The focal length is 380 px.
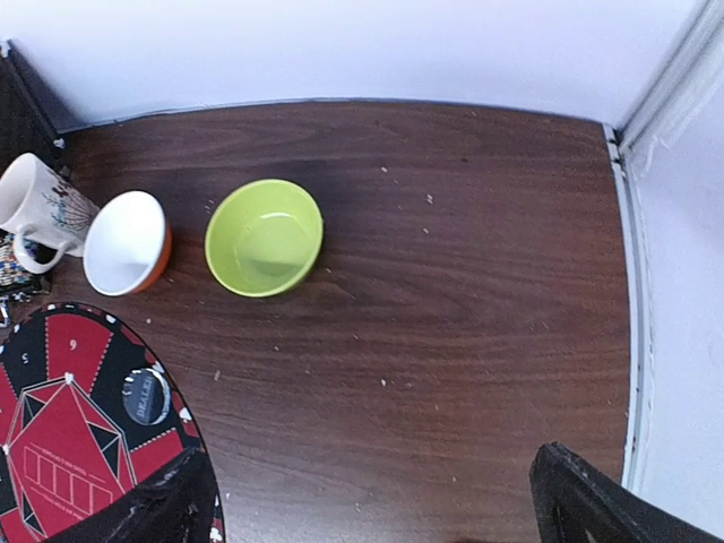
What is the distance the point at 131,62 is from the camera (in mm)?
378

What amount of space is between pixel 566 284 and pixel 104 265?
495mm

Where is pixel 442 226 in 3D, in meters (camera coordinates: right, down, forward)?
(0.075, -0.041, 0.376)

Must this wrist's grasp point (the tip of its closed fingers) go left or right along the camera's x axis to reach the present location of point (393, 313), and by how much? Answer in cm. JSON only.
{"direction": "right", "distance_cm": 2.2}

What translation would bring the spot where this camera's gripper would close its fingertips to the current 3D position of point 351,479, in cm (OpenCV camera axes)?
(-1.6, 13.7, 22.3)

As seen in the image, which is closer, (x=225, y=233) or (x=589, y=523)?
(x=589, y=523)

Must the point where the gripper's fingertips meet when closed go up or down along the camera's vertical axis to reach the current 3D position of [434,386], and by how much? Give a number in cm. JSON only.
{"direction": "down", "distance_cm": 5.2}

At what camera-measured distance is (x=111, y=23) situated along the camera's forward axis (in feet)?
1.023

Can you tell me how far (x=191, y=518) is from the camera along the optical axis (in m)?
0.078

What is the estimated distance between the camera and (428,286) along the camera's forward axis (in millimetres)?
360

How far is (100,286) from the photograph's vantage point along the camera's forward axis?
1.115 ft

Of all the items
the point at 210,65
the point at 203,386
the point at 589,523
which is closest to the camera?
the point at 589,523

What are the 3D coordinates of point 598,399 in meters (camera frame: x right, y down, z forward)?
(0.223, 0.127, 0.309)

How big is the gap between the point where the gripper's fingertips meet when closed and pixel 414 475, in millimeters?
258

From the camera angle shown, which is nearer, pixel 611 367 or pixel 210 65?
pixel 611 367

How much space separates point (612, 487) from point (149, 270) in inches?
15.12

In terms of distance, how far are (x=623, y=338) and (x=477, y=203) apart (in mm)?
207

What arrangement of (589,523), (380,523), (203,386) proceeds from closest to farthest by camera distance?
(589,523) → (380,523) → (203,386)

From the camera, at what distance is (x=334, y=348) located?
352 mm

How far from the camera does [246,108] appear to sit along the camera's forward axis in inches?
17.74

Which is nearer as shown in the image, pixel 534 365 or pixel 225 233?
pixel 534 365

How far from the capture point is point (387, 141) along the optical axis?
412 mm

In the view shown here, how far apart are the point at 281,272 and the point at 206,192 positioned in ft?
0.485

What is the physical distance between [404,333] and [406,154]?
0.191 m

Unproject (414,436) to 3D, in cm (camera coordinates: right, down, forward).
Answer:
(4.2, 15.1, 32.2)

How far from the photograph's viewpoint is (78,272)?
412 mm

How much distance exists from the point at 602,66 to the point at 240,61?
406 mm
